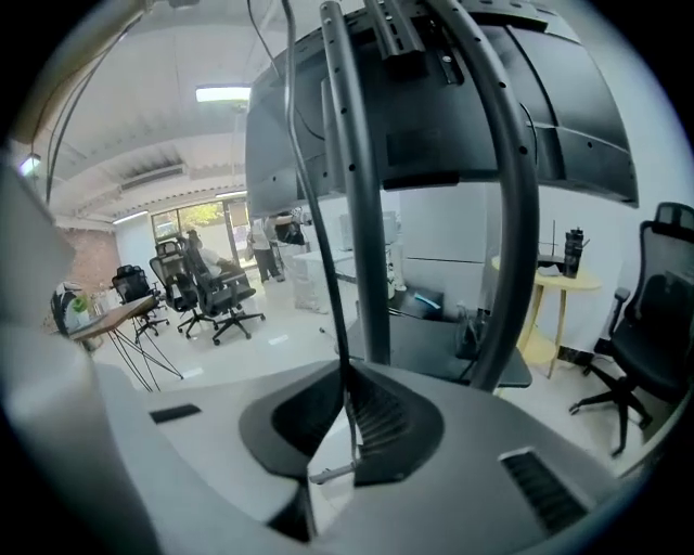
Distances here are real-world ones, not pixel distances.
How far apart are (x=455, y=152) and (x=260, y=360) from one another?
5.470 feet

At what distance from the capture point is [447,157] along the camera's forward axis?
0.21 meters

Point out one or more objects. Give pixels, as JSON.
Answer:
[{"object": "small round yellow desk", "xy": [564, 279]}]

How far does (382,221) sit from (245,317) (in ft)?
6.68

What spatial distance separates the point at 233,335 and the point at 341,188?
6.536 ft

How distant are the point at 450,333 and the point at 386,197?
188.2cm

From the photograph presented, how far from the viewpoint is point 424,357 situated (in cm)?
35.3

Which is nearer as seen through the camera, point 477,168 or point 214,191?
point 477,168

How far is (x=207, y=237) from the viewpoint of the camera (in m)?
3.89

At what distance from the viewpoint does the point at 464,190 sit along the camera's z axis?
0.75m

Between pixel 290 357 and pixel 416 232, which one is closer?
pixel 416 232

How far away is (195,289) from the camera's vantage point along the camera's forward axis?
1303 millimetres

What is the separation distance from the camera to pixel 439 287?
1013 mm

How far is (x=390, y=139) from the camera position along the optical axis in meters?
0.24

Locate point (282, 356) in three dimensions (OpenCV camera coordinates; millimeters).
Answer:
(-545, 698, 1276)

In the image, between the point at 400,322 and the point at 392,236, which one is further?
the point at 392,236

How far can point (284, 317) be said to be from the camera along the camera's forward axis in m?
1.93

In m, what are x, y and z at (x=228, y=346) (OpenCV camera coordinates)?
(-1.220, 0.740, 1.410)
